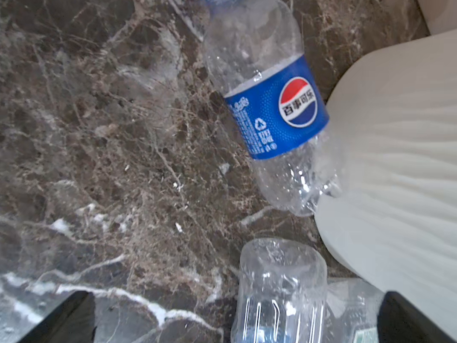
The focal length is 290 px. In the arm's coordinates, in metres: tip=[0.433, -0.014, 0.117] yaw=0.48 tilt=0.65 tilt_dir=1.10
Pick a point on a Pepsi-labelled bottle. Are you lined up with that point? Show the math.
Pepsi-labelled bottle: pixel (266, 79)
Going straight down, the gripper lands at: (145, 216)
Offset right in the picture ≈ 0.054 m
Offset up in the picture ≈ 0.077 m
Picture right, in the arm's axes = (cos(yaw), sin(yaw)) = (cos(0.48), sin(0.48)) = (0.887, 0.462)
Picture up, in the arm's axes = (-sin(yaw), cos(yaw)) = (-0.462, 0.887)
Move = offset right * picture right + offset up * picture up = 0.054 * (0.887, 0.462) + 0.077 * (-0.462, 0.887) = (0.012, 0.093) m
Goal = tip + move = (0.433, -0.014) + (0.012, 0.093) = (0.445, 0.079) m
Distance to move = sqrt(0.012^2 + 0.093^2) = 0.094 m
Lined up (within 0.02 m)? 0.094 >= 0.02, so no
